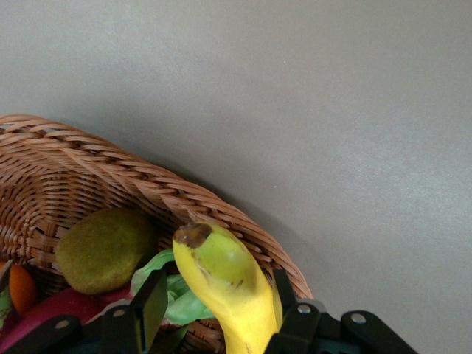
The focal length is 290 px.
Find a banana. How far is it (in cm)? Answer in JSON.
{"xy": [217, 265], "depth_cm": 13.3}
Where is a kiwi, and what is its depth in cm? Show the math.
Location: (112, 243)
Edge pixels: (90, 214), (125, 284)
Apparent span = sqrt((125 - 90)^2 + (284 - 214)^2) = 78 px
Physical span ≈ 5.7 cm
Depth = focal length * physical span / apparent span = 290 * 5.7 / 78 = 21.2 cm
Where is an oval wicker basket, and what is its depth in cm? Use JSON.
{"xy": [63, 173], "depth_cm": 23.7}
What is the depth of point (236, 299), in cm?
13.9
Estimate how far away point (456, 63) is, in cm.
20.1
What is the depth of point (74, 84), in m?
0.248
